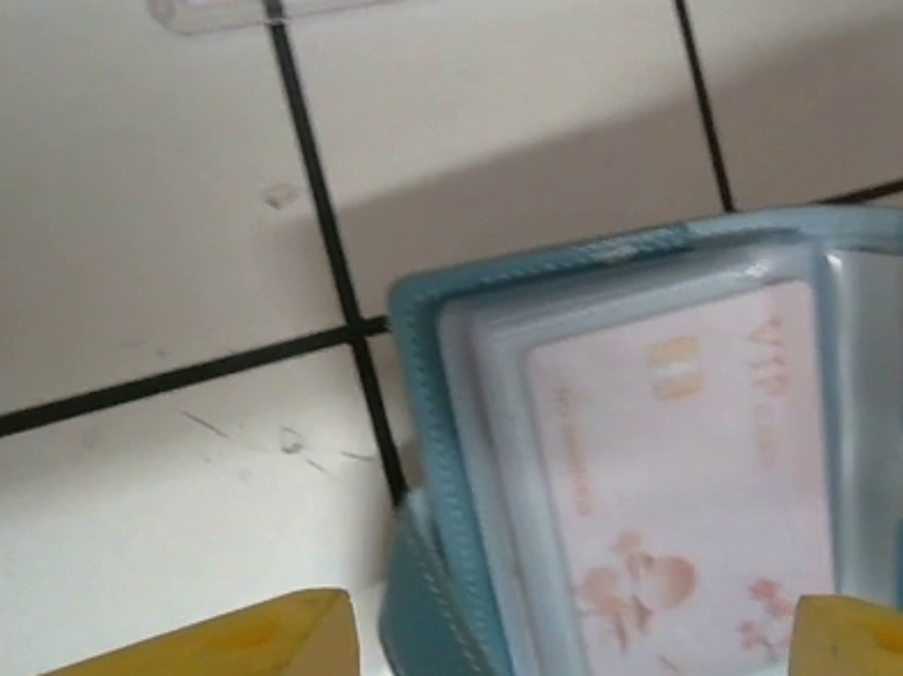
From the image, the width of the pale pink credit card at [681, 427] is estimated at 5.5 cm.
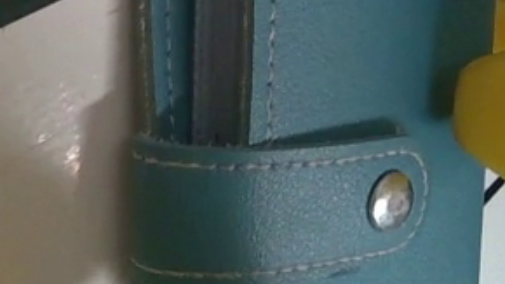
From the image, the width of the strap at [230, 218] is estimated at 2.1 cm.
